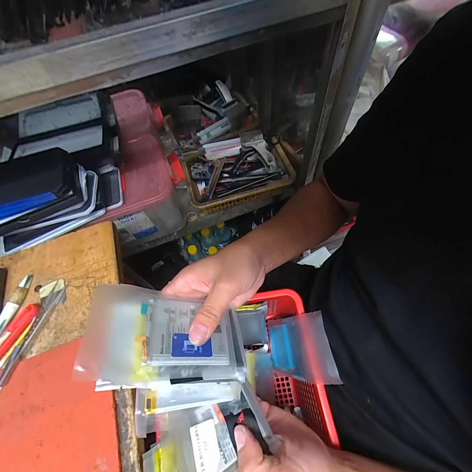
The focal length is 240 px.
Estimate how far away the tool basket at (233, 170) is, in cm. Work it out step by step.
Endpoints: (188, 189), (287, 155)
True size ≈ 27.0 cm
Size in pixels = sqrt((287 - 188)^2 + (189 - 155)^2) = 105 px
Depth = focal length * true size / size in pixels = 240 * 27.0 / 105 = 61.7 cm
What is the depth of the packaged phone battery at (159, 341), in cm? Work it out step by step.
Endpoints: (84, 332), (246, 368)
True size ≈ 15.9 cm
Size in pixels = sqrt((246 - 84)^2 + (368 - 332)^2) = 166 px
Depth = focal length * true size / size in pixels = 240 * 15.9 / 166 = 23.0 cm
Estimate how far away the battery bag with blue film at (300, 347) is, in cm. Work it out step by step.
Endpoints: (301, 314), (316, 384)
True size ≈ 10.1 cm
Size in pixels = sqrt((316 - 301)^2 + (384 - 314)^2) = 72 px
Depth = focal length * true size / size in pixels = 240 * 10.1 / 72 = 33.7 cm
